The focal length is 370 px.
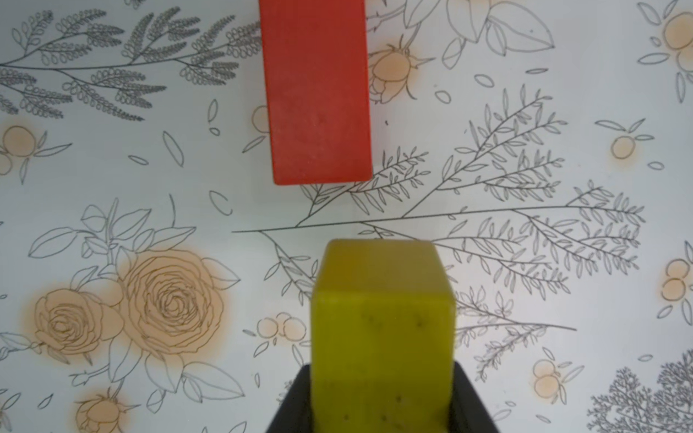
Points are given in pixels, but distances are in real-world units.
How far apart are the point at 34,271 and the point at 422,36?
6.68 inches

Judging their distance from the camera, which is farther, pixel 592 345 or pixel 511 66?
pixel 592 345

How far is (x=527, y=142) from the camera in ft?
0.43

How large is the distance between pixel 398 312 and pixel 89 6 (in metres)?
0.14

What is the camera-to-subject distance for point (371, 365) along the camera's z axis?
74mm

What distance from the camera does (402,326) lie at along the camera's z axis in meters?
0.07

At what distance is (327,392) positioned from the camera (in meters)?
0.08

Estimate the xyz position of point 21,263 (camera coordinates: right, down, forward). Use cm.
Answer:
(-12.5, 1.6, 15.6)

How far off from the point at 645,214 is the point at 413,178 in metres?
0.09

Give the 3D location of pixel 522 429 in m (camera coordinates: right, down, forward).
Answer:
(0.074, 0.082, 0.161)

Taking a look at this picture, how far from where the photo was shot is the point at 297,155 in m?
0.11

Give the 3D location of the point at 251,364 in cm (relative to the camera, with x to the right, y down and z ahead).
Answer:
(-3.7, 5.5, 16.1)

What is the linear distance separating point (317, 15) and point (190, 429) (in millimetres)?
162

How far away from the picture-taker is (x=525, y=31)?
0.12 m

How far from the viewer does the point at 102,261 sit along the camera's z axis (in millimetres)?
153

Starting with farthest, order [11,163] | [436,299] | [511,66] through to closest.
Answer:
[11,163]
[511,66]
[436,299]

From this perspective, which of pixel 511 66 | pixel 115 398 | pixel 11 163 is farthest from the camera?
pixel 115 398

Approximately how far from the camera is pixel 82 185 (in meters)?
0.15

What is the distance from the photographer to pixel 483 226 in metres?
0.14

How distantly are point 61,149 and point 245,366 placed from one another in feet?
0.34

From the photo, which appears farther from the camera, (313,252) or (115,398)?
(115,398)

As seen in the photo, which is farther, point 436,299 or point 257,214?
point 257,214
